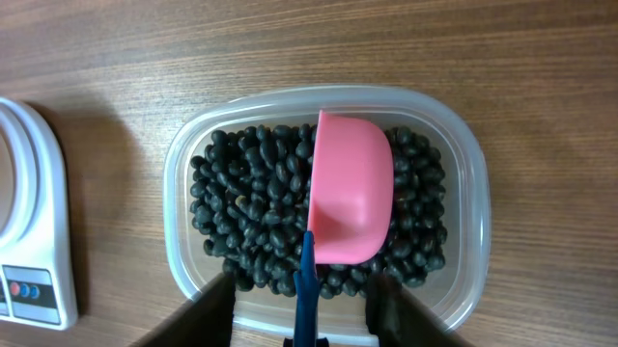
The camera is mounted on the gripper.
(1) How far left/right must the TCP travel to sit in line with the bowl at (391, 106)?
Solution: right: 37 mm
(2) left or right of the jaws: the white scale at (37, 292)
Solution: left
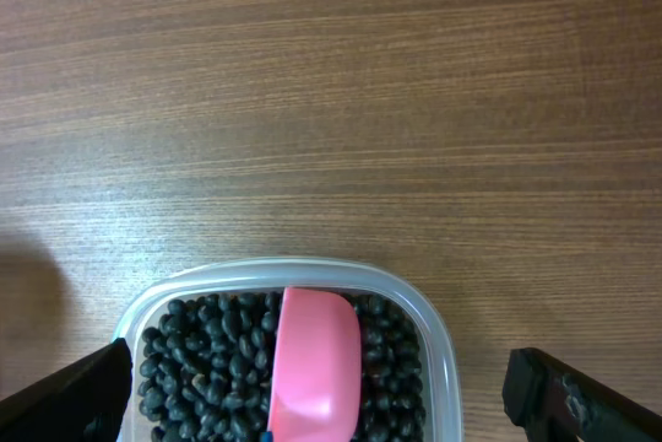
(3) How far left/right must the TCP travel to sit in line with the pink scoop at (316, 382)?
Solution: left: 3 mm
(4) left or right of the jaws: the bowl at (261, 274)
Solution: left
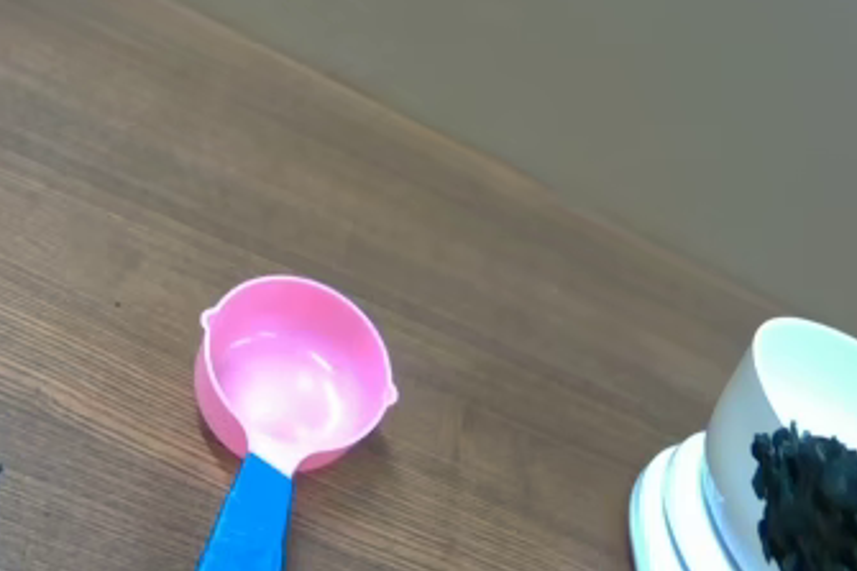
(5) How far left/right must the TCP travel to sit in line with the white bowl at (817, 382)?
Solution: right: 195 mm
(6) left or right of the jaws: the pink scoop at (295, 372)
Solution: left
